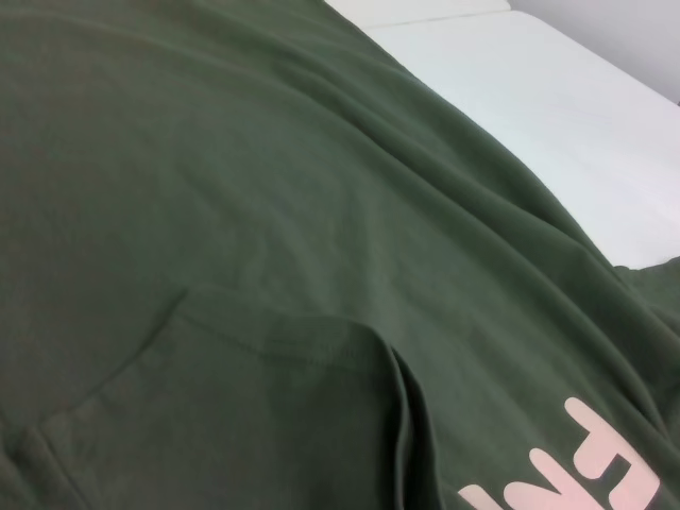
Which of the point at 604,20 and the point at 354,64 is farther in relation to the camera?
the point at 604,20

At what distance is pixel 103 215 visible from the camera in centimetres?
27.7

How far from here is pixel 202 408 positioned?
22.4 centimetres

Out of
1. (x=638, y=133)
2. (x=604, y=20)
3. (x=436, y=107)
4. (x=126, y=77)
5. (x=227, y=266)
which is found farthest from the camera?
(x=604, y=20)

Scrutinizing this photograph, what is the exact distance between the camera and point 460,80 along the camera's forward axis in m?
0.52

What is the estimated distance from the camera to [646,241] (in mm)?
426

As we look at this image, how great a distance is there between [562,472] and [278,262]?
145mm

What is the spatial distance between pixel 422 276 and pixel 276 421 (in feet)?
0.39

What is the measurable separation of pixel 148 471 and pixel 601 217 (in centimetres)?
34.0

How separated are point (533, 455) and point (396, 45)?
1.226 feet

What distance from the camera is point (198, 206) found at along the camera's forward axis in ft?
0.99

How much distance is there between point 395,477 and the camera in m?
0.22

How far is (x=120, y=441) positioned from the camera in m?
0.21

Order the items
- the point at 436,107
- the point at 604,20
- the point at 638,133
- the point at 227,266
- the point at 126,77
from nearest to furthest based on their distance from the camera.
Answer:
the point at 227,266, the point at 126,77, the point at 436,107, the point at 638,133, the point at 604,20

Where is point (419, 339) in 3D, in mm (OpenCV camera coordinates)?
(38, 35, 284)

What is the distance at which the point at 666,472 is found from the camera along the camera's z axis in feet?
0.90

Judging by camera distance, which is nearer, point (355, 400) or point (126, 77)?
point (355, 400)

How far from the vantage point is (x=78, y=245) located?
260 millimetres

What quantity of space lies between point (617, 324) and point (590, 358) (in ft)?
0.09

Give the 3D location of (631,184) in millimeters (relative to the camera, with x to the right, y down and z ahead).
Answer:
(221, -55, 484)

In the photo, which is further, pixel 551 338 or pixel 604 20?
pixel 604 20

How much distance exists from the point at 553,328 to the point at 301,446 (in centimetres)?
15.7

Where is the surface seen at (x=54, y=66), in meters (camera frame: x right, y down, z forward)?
(-0.146, -0.101, 0.343)
